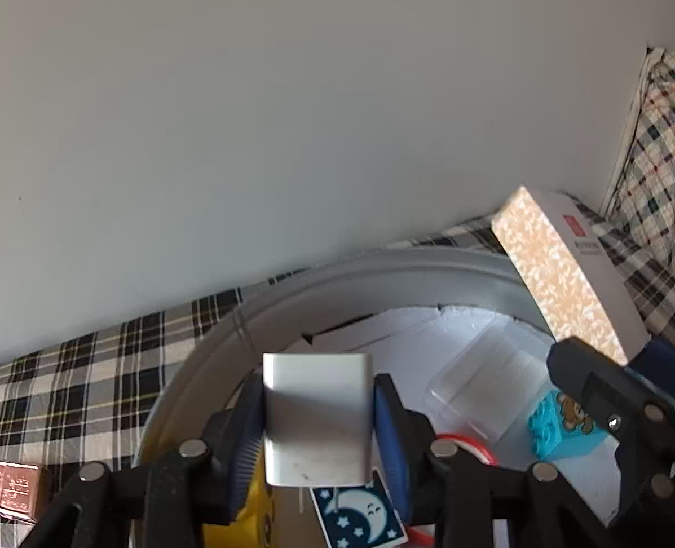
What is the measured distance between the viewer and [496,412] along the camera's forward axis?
17.5 cm

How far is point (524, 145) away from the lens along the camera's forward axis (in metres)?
0.343

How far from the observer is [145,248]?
9.79 inches

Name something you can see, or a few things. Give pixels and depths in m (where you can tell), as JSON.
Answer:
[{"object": "clear plastic case", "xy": [486, 388]}, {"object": "round silver tray", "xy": [283, 301], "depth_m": 0.195}, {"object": "copper-coloured box", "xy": [13, 487]}, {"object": "small white box", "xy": [317, 416], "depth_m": 0.102}, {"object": "yellow block", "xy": [244, 532], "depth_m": 0.103}, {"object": "moon block", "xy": [360, 521], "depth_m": 0.112}]

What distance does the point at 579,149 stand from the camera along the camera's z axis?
1.261 ft

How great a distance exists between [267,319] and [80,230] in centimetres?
17.6

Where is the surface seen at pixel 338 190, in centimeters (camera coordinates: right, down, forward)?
(0.1, -7.1, 29.0)

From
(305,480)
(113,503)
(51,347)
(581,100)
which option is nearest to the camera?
(113,503)

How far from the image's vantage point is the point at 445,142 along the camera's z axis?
11.91 inches

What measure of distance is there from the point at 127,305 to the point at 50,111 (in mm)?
180

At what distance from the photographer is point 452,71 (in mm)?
262

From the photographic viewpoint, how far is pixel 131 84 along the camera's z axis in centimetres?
18.2

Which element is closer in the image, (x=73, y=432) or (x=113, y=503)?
(x=113, y=503)

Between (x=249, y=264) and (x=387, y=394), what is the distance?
218 millimetres

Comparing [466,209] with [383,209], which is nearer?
[383,209]

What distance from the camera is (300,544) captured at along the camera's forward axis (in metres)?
0.126

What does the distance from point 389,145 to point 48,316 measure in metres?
0.346

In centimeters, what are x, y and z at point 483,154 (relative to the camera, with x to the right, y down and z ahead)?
(15.5, -12.7, 32.8)
